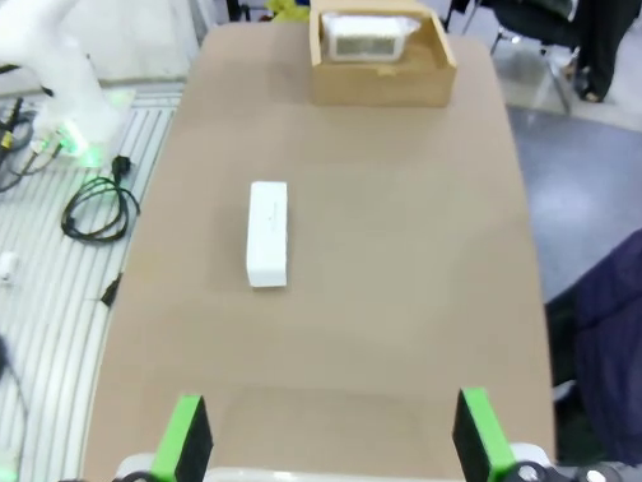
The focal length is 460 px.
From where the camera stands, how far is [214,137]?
0.755m

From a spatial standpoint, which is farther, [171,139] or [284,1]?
[284,1]

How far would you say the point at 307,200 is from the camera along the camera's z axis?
686 millimetres

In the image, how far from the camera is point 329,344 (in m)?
0.572

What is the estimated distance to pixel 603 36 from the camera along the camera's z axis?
75.98 inches

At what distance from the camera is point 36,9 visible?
60.3 cm

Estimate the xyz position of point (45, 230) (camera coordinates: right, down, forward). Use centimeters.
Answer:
(-55.4, -3.0, 82.4)

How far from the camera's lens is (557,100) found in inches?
85.13

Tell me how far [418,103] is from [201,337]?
0.534 meters

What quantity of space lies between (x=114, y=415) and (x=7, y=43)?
62.0cm

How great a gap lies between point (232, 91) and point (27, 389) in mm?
645

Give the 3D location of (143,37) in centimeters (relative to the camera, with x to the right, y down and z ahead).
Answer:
(-79.8, -92.9, 186.5)

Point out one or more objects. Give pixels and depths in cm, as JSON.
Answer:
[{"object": "floor", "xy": [46, 327], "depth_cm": 71.9}]

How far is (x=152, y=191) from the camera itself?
2.293ft

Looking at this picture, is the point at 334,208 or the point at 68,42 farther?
the point at 68,42

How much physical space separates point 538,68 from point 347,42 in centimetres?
198.5

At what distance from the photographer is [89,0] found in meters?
1.663

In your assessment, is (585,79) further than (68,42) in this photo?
Yes
